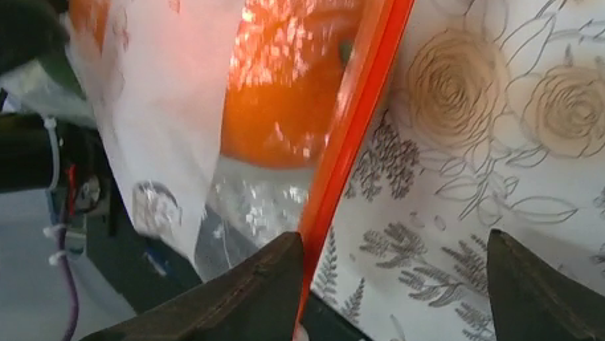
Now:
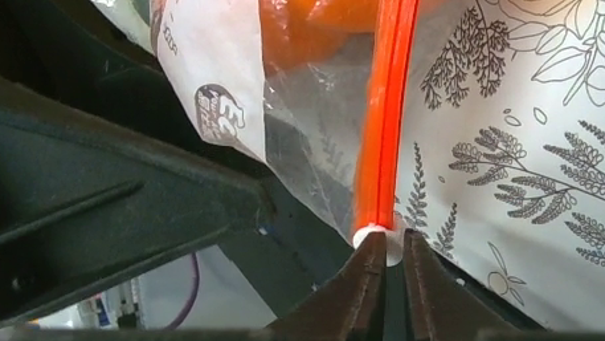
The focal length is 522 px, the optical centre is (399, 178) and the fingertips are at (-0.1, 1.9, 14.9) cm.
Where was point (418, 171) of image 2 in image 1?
[331, 247]
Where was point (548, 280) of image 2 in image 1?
out of view
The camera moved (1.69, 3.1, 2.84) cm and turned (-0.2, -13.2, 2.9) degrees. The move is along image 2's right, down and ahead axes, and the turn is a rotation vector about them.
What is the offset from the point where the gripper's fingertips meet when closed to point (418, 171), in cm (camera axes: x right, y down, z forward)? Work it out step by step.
In image 1: (331, 247)
Lens distortion: small
Without the rotation = (331, 247) rotated by (0.2, 13.2, -2.9) degrees = (455, 245)
Parallax in y = 245 − 171 = 74 px
Pixels from centre = 245 − 178 = 67 px
Depth = (focal length × move down − pixels from centre × move ahead) ÷ parallax = (522 × 3.1 − 67 × 2.84) ÷ 74 = (1618.2 − 190.28) ÷ 74 = 1427.92 ÷ 74 = 19.3 cm
Right of the camera = (x − centre x) × depth ÷ focal length = (418 − 399) × 19.3 ÷ 522 = 0.7 cm
Down from the camera = (y − centre y) × depth ÷ focal length = (171 − 178) × 19.3 ÷ 522 = -0.3 cm
From the fingertips = (right, down, depth) − fingertips = (0.7, -0.3, 19.3) − (-0.1, 1.9, 14.9) = (0.8, -2.2, 4.4) cm
Between the fingers? no
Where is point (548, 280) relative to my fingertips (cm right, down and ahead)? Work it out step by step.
In image 1: out of view, so can't triangulate
Estimated depth ≈ 15.4 cm
Right of the camera = (x − centre x) × depth ÷ focal length = (548 − 399) × 15.4 ÷ 522 = 4.4 cm
Down from the camera = (y − centre y) × depth ÷ focal length = (280 − 178) × 15.4 ÷ 522 = 3.0 cm
From the fingertips = (right, down, depth) − fingertips = (4.4, 3.0, 15.4) − (-0.1, 1.9, 14.9) = (4.5, 1.1, 0.5) cm
Between the fingers? maybe
